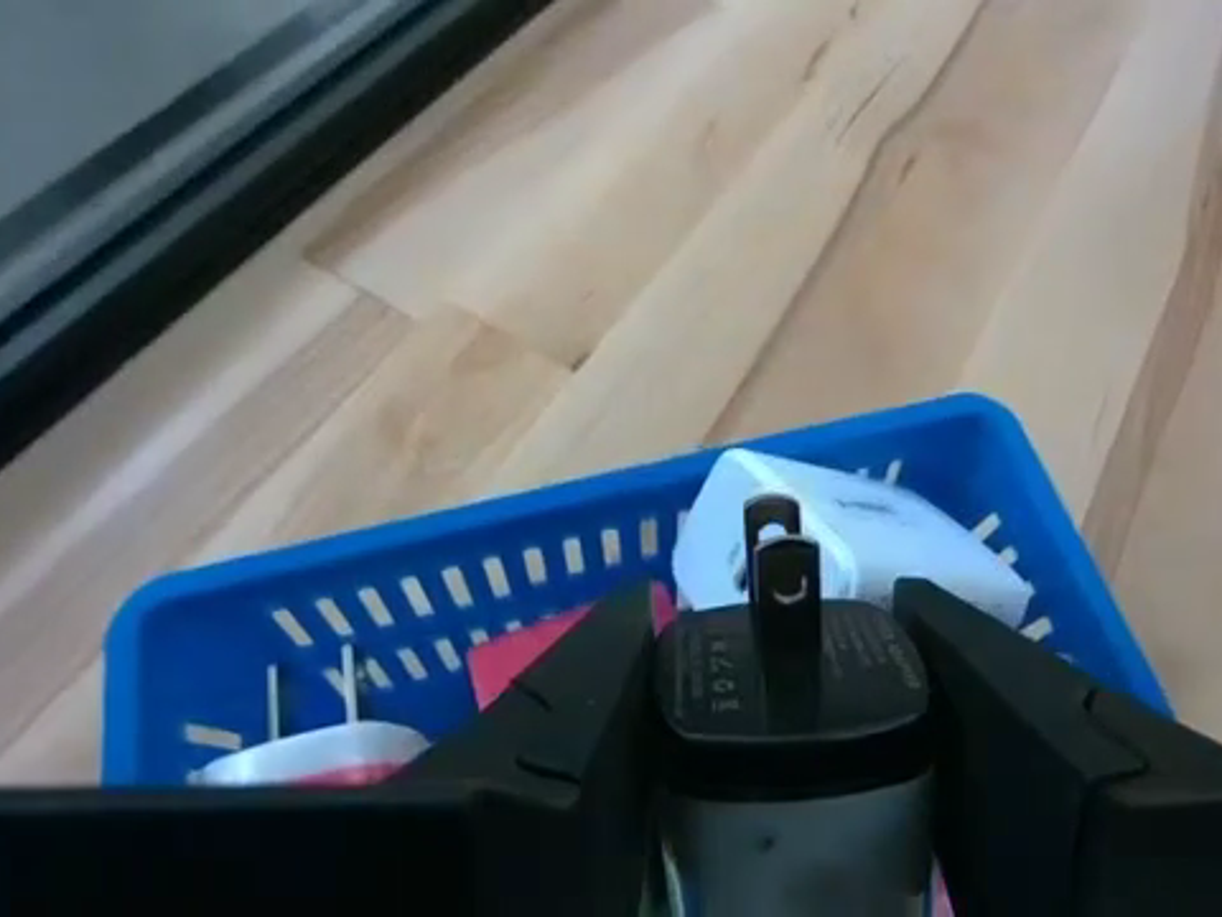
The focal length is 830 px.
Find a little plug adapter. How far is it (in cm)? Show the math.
Position in the image: (795, 668)
Edges: (655, 706), (930, 706)
Size in pixels = 930 − 655 = 275 px
Actual size ≈ 2.6 cm
Depth = focal length × actual size / size in pixels = 830 × 2.6 / 275 = 7.8 cm
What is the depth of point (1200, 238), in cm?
25.5
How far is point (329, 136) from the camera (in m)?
0.231
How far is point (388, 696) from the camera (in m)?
0.149
